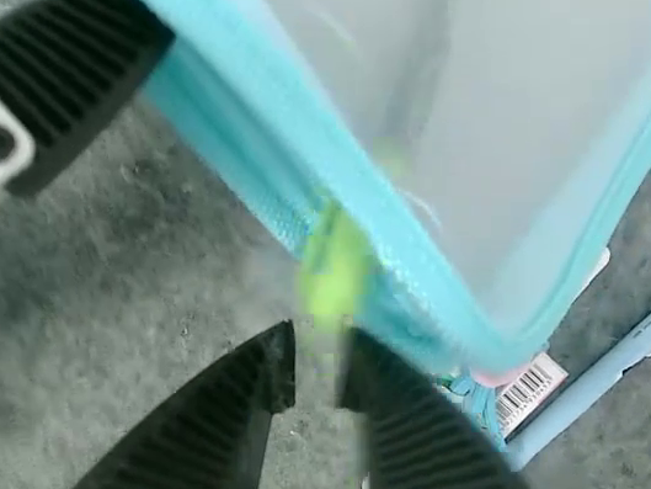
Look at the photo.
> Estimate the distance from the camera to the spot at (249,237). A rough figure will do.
0.22 m
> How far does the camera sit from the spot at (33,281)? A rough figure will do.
0.22 m
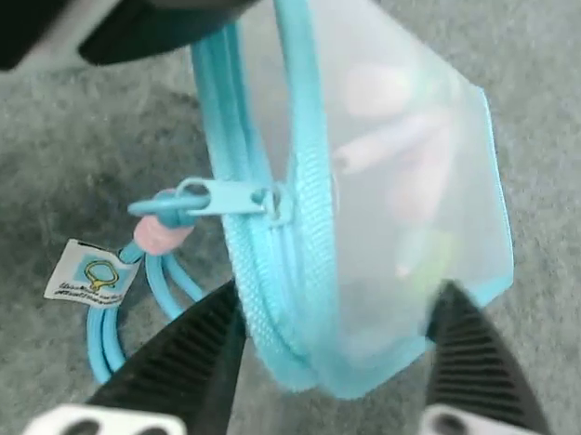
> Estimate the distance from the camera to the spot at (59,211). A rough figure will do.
0.19 m
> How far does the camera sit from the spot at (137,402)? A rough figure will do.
0.08 m
